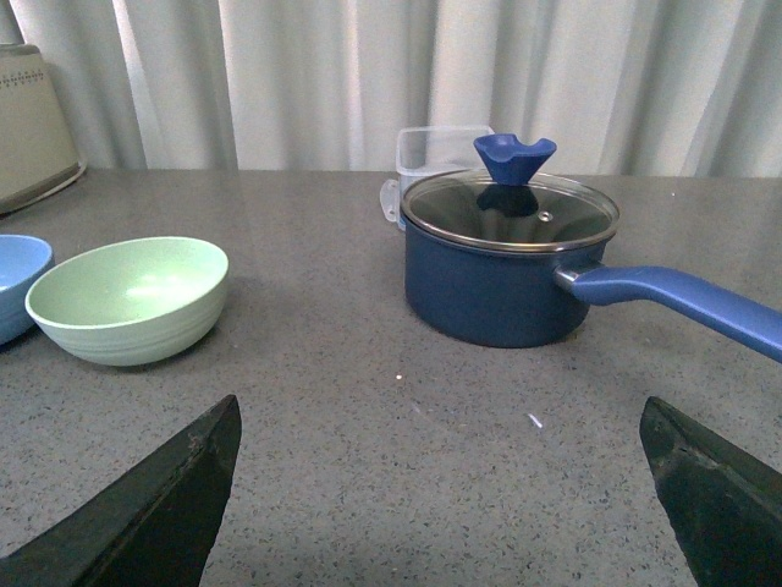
- What left-right shift would put the TCP in line with the green bowl seen at [131, 302]?
- 22.8 centimetres to the left
- Distance from the jaw tips to the long handle seen at [753, 324] along the approach axis?
- 12.3 centimetres
- How far does the blue bowl seen at [26, 256] sit from the gripper fingertips?
- 44.3 centimetres
- Looking down from my wrist, is the long handle seen at [753, 324] off to my left? Reply YES or NO.
- NO
- What is the depth value of the green bowl seen at [131, 302]?
- 40.8 centimetres
